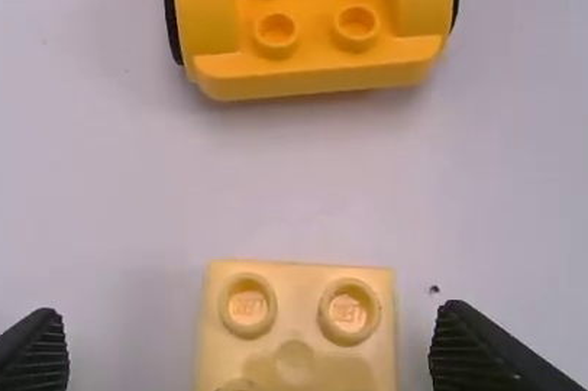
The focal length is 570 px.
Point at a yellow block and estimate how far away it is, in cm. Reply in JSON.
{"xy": [297, 378], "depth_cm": 8.7}
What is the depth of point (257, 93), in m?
0.121
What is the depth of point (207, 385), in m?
0.087
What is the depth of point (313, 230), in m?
0.119
